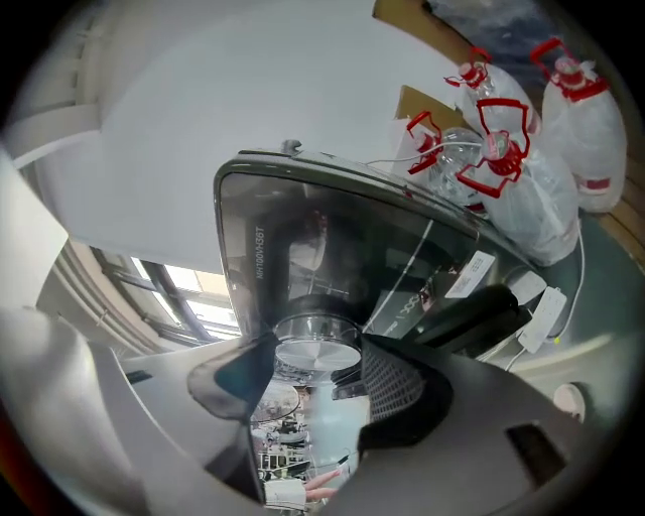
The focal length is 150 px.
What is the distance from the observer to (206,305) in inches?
69.26

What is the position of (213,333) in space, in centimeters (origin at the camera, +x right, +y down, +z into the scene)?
(-196.7, 135.1, 230.6)

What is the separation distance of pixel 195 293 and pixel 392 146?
2.491m

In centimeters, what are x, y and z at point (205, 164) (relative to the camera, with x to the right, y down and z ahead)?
(-58.6, -48.6, 59.0)

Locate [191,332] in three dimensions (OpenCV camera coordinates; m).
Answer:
(-2.352, 1.329, 2.148)

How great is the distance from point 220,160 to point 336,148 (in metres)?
0.569

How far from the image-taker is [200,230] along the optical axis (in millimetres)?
816

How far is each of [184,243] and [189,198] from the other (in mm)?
360

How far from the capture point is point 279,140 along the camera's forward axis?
57.5cm

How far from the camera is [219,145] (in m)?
0.547

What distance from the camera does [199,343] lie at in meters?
2.444

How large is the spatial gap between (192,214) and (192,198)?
0.106 metres

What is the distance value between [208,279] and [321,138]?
1.770 metres

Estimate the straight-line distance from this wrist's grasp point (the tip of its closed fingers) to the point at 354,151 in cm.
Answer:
78.4

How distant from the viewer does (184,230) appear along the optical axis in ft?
2.623

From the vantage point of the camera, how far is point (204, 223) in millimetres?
790

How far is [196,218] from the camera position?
763mm

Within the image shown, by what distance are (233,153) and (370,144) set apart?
25.79 inches

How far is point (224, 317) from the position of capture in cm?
201.6
